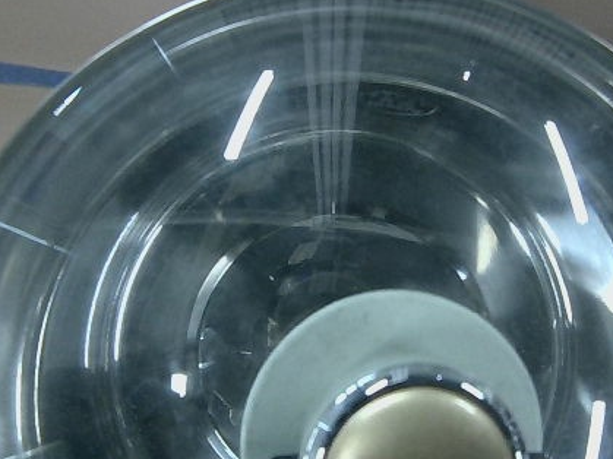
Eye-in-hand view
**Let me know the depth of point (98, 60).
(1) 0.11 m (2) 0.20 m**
2

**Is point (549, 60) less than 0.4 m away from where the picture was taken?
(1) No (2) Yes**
2

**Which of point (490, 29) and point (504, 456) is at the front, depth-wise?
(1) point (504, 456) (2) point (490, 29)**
1

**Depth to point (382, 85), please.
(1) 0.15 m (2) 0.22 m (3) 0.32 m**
2

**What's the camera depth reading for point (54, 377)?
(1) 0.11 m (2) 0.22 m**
2

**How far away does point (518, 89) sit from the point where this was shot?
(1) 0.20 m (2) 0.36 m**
1

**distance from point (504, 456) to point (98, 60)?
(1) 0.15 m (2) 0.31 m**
1

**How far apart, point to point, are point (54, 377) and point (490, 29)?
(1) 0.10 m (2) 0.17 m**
2

